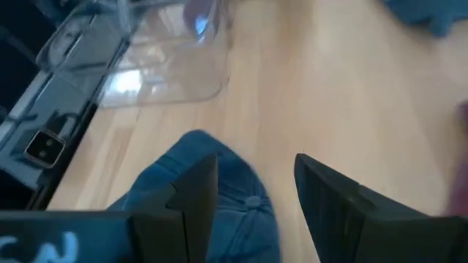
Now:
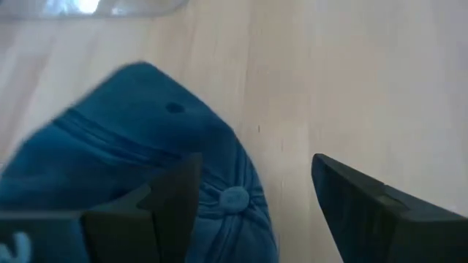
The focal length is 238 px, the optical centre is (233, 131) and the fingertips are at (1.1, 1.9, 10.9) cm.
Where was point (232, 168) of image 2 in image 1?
[251, 187]
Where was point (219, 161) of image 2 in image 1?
[244, 184]
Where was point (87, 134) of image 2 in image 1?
[174, 168]
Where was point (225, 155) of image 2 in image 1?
[247, 181]
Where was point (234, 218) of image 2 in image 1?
[253, 210]
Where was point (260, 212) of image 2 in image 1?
[268, 208]
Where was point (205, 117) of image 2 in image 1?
[235, 158]
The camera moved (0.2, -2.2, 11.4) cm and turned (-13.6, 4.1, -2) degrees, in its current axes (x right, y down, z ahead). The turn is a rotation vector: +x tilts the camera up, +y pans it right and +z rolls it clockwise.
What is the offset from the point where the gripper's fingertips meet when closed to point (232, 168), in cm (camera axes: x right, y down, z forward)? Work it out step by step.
Match in image 1: (251, 187)
Lens distortion: small
Corrected for the turn = (251, 187) rotated by (13.6, -4.1, 2) degrees = (233, 130)
Shift in y = 130 - 168 = -38 px
Pixels from centre = 130 - 131 = -1 px
Depth = (focal length · move down - pixels from centre · move ahead) / shift = (238 · (-2.2) - (-1) · 11.4) / (-38) = (-523.6 - (-11.4)) / (-38) = -512.2 / (-38) = 13.5 cm
Right of the camera = (x - centre x) · depth / focal length = (232 - 233) · 13.5 / 238 = -0.1 cm
Down from the camera = (y - centre y) · depth / focal length = (168 - 131) · 13.5 / 238 = 2.1 cm
Offset = (right, down, depth) - fingertips = (-0.1, 2.1, 13.5) - (1.1, 1.9, 10.9) = (-1.2, 0.2, 2.6) cm
Would closing now pinch that exact spot? no
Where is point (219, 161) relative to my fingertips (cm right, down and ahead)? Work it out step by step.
Match in image 1: (244, 184)
Lens distortion: small
Corrected for the turn = (244, 184) rotated by (13.6, -4.1, 2) degrees = (226, 127)
Shift in y = 127 - 161 = -34 px
Pixels from centre = 127 - 131 = -4 px
Depth = (focal length · move down - pixels from centre · move ahead) / shift = (238 · (-2.2) - (-4) · 11.4) / (-34) = (-523.6 - (-45.6)) / (-34) = -478 / (-34) = 14.1 cm
Right of the camera = (x - centre x) · depth / focal length = (219 - 233) · 14.1 / 238 = -0.8 cm
Down from the camera = (y - centre y) · depth / focal length = (161 - 131) · 14.1 / 238 = 1.8 cm
Offset = (right, down, depth) - fingertips = (-0.8, 1.8, 14.1) - (1.1, 1.9, 10.9) = (-1.9, -0.1, 3.2) cm
Would closing now pinch that exact spot? no
